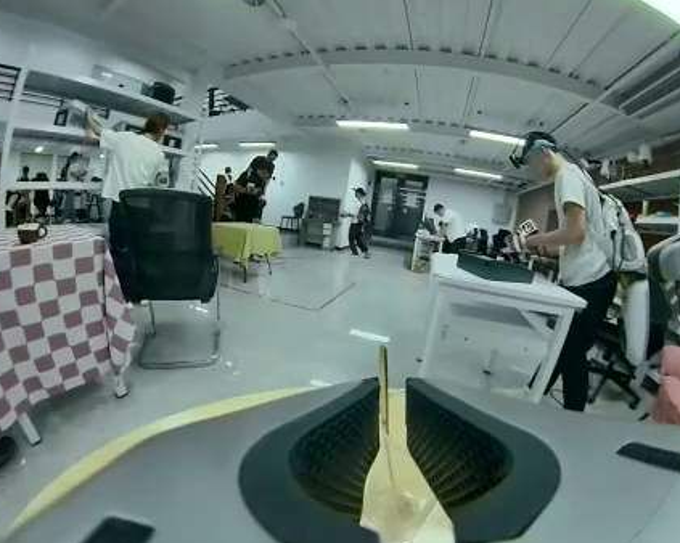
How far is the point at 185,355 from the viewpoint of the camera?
1.47 meters

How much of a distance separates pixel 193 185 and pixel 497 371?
407.8cm

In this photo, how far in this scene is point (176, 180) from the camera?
287.0 centimetres

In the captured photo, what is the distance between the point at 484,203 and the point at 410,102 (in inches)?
97.62

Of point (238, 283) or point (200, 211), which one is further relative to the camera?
point (238, 283)

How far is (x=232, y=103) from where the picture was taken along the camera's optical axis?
5.50m

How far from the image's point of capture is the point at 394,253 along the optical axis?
5178mm

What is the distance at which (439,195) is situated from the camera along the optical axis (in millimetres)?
4544

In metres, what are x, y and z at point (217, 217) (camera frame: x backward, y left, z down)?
(-6.121, 3.206, -1.366)

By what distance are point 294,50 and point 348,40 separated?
76.4 centimetres

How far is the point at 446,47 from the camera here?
1883 mm

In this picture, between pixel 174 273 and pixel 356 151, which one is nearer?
pixel 174 273

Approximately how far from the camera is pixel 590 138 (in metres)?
2.34

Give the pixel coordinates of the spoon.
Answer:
(394,498)

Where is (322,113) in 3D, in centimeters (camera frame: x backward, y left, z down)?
(-444.7, 46.2, -319.6)

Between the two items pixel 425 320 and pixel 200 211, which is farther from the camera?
pixel 425 320

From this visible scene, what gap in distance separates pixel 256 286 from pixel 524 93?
4.31m

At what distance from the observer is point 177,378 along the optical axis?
49.98 inches
